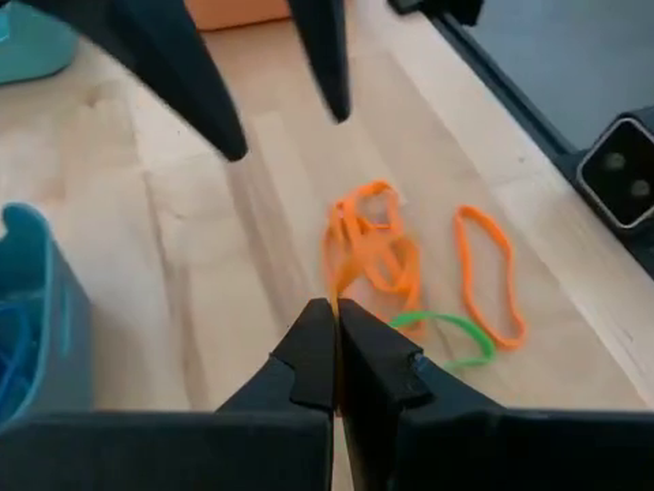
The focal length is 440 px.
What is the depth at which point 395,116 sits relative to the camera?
0.955 ft

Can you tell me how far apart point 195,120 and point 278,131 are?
0.529ft

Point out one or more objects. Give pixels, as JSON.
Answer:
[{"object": "orange band", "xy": [360, 253]}]

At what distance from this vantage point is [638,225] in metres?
0.226

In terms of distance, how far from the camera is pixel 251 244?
0.238m

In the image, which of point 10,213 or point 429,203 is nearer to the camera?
point 10,213

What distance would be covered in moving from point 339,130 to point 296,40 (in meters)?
0.101

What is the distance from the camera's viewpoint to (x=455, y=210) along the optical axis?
0.250 metres

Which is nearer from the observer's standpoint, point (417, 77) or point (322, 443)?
point (322, 443)

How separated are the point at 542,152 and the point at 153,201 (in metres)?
0.234

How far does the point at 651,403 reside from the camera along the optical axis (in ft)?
0.647

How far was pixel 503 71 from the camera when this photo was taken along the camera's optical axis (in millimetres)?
316

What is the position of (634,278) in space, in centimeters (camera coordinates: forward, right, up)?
(22.9, 15.1, -1.7)

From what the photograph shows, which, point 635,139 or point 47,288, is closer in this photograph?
point 47,288

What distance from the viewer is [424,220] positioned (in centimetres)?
24.7

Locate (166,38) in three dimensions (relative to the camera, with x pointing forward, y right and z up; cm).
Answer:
(11.9, -4.4, 5.7)

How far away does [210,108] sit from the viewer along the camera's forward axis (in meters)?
0.127

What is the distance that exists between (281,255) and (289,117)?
0.346ft
